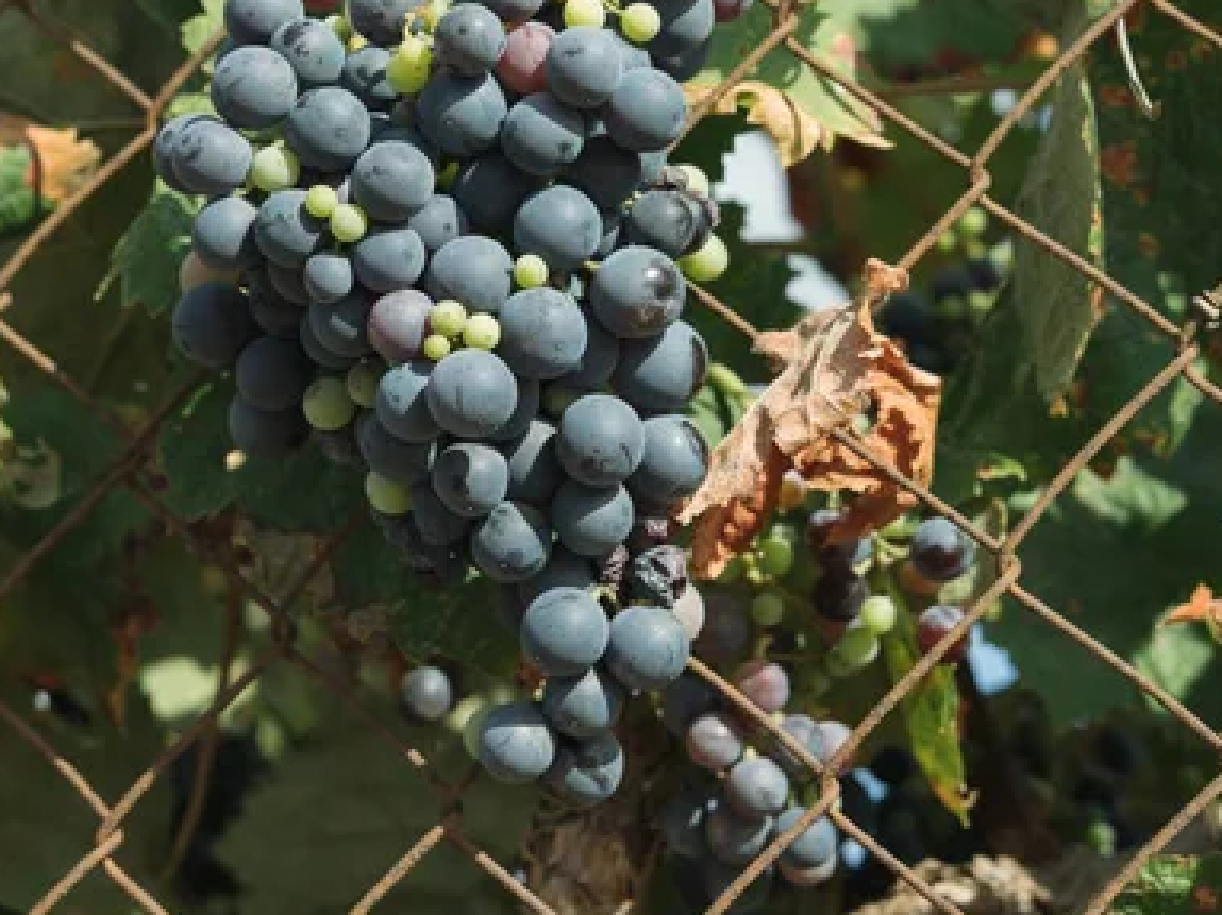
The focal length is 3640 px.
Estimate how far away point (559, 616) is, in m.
0.619
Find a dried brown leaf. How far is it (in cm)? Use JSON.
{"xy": [818, 425], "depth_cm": 64.8}
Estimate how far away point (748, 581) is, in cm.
69.8
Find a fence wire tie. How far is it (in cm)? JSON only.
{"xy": [1124, 33], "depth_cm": 68.6}
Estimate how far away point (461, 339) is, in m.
0.619
